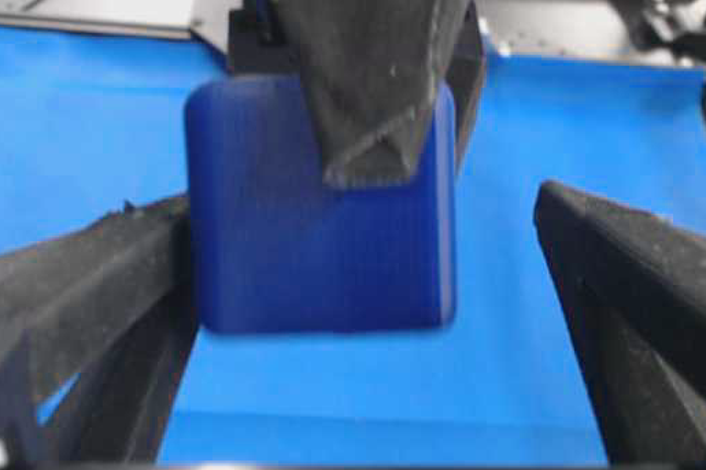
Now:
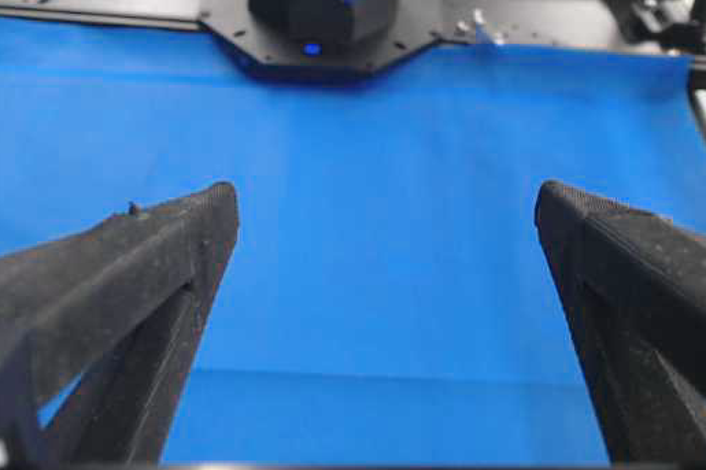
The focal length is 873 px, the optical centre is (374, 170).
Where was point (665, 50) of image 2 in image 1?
[677, 58]
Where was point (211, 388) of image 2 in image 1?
[194, 428]
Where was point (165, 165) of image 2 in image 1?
[151, 183]
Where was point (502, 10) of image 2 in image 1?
[508, 16]
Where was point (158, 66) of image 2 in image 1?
[146, 76]
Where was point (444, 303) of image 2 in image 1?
[443, 334]
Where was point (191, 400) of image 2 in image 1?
[172, 442]
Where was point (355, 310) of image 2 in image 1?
[348, 342]
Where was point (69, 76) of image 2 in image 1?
[53, 87]
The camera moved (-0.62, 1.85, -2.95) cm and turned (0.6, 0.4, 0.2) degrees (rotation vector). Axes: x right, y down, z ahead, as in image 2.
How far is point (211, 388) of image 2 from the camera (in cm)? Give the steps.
Same point in image 1: (194, 428)
Lens distortion: small
Corrected for the turn = (194, 428) rotated by (-0.6, -0.4, -0.2) degrees = (188, 439)
Parallax in y = 439 - 388 = 51 px
Pixels from centre = 439 - 170 = 269 px
Depth = (focal length * move down - pixels from centre * move ahead) / parallax = (873 * 1.85 - 269 * (-2.95)) / 51 = (1615.05 - (-793.55)) / 51 = 2408.6 / 51 = 47.2 cm
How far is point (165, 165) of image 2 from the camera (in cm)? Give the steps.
Same point in image 1: (151, 183)
Lens distortion: small
Corrected for the turn = (151, 183) rotated by (-0.6, -0.4, -0.2) degrees = (145, 193)
Parallax in y = 193 - 165 = 28 px
Pixels from centre = 193 - 170 = 23 px
Depth = (focal length * move down - pixels from centre * move ahead) / parallax = (873 * 1.85 - 23 * (-2.95)) / 28 = (1615.05 - (-67.85)) / 28 = 1682.9 / 28 = 60.1 cm
